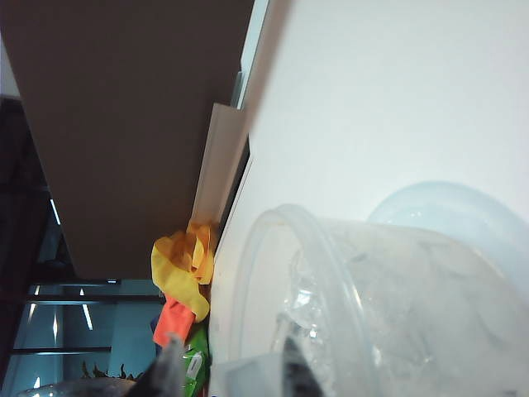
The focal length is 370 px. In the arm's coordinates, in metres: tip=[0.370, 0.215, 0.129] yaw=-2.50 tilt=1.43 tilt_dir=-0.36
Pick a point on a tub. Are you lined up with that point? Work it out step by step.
Tub: pixel (347, 289)
Spot straight below the gripper: (416, 351)
Offset right in the image: about 0.011 m, ignoring height (the point only appears left of the landing spot because of the viewpoint)
Offset up in the image: about 0.013 m
Image right, in the arm's axes = (cos(yaw), sin(yaw)) = (cos(-2.50), sin(-2.50)) = (-0.801, -0.598)
Image up, in the arm's axes = (-sin(yaw), cos(yaw)) = (0.598, -0.801)
Move = offset right * image right + offset up * image up = 0.011 * (-0.801, -0.598) + 0.013 * (0.598, -0.801) = (-0.001, -0.017) m
New position = tip + move = (0.370, 0.215) + (-0.001, -0.017) = (0.369, 0.198) m
Length of the move = sqrt((-0.001)^2 + (-0.017)^2) = 0.017 m
Lined up (within 0.02 m)? 0.017 < 0.02, so yes
